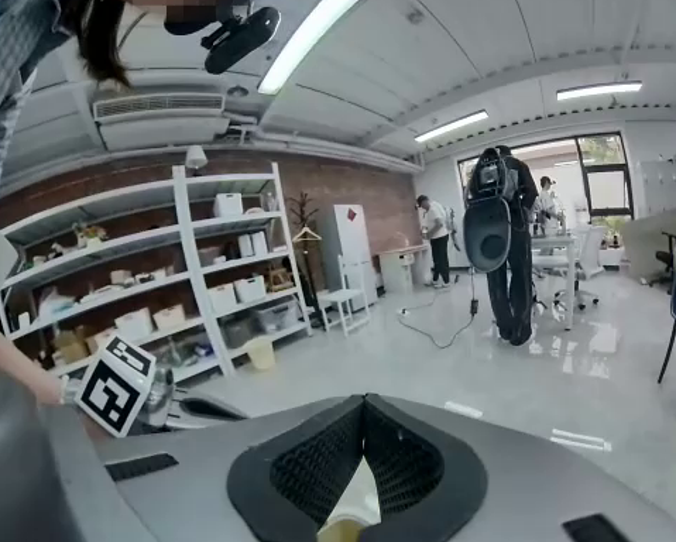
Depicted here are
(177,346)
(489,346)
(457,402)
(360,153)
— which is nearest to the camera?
(457,402)

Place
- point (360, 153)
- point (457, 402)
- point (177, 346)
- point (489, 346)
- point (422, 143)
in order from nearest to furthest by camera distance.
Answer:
point (457, 402), point (489, 346), point (177, 346), point (360, 153), point (422, 143)

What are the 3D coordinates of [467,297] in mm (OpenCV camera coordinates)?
(1802, 336, 2634)

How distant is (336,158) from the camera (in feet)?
11.66

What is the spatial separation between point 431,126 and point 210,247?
3.98 metres

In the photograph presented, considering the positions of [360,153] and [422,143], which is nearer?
[360,153]

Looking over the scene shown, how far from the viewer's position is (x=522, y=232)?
1110 millimetres

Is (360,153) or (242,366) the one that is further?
(360,153)

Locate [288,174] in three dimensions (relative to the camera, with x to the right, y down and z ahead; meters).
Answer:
(-0.730, -1.408, 3.027)

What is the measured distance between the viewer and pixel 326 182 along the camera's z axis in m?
3.43

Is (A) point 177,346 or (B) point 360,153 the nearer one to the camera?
(A) point 177,346

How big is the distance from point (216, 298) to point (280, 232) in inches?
51.30

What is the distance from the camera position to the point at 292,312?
92.40 inches

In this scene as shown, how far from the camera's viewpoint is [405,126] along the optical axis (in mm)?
2940

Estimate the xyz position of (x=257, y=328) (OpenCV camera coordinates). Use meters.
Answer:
(-0.880, 0.602, 2.219)

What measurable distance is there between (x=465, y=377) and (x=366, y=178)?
378.5cm

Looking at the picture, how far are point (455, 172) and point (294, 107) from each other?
355.2 centimetres

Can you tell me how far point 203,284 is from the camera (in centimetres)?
180.7

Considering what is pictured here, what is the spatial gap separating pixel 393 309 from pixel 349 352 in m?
1.15

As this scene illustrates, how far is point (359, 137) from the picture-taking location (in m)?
3.60

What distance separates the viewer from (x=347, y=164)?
371.8 cm

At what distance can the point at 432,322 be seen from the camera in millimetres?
2103

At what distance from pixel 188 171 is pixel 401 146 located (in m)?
3.85
